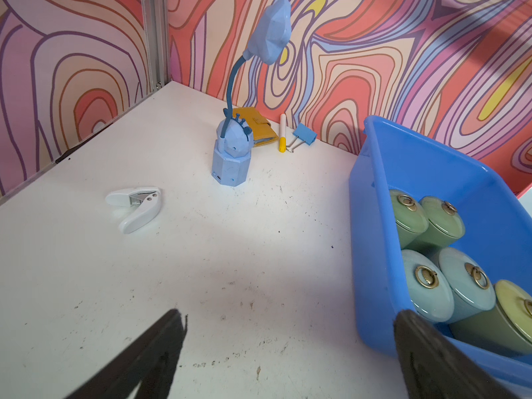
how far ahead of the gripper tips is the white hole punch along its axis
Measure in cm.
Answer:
~20.1 centimetres
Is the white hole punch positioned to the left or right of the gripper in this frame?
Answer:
left
